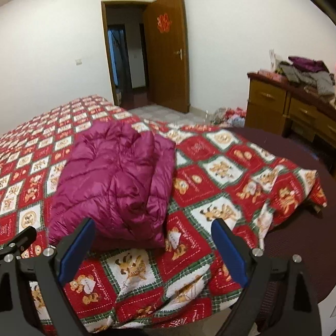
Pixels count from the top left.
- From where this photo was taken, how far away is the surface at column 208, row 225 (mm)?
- Approximately 217 millimeters.
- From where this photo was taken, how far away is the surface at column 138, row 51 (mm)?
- Approximately 3061 millimeters.
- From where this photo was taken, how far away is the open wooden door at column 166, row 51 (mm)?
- Approximately 2003 millimeters.
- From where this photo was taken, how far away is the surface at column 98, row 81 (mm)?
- Approximately 1984 millimeters.
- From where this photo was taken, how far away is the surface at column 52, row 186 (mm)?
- Approximately 331 millimeters.
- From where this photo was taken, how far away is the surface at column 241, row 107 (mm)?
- Approximately 1630 millimeters.
